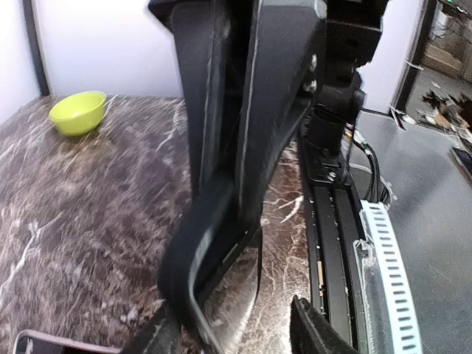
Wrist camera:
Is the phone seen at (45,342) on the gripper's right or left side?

Left, I think.

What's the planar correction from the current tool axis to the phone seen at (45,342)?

You'd move 17 centimeters left and 11 centimeters down.

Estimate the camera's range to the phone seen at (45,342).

Roughly 15 centimeters from the viewpoint.

